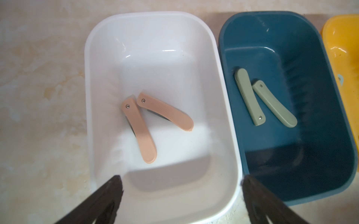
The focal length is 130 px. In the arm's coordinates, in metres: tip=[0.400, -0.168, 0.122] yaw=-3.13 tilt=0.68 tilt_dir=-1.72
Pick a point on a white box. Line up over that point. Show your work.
White box: at (97, 77)
Spot straight below the gripper: (172, 159)
Gap right in the image: about -0.101 m
Gap up in the image: about 0.102 m
Image right, in the arm's axes = (cos(yaw), sin(yaw)) = (cos(-3.13), sin(-3.13)) = (-1.000, -0.012)
Image up, in the arm's axes = (-sin(yaw), cos(yaw)) = (0.012, -1.000)
Move = gap right * image right + gap up * image up = -0.101 * (-1.000, -0.012) + 0.102 * (0.012, -1.000) = (0.102, -0.101) m
Target = tip + move = (0.400, -0.168) + (0.102, -0.101) = (0.502, -0.269) m
Length of the move = sqrt(0.102^2 + (-0.101)^2) = 0.144 m
Lined up before the move (within 0.02 m)? 0.144 >= 0.02, so no
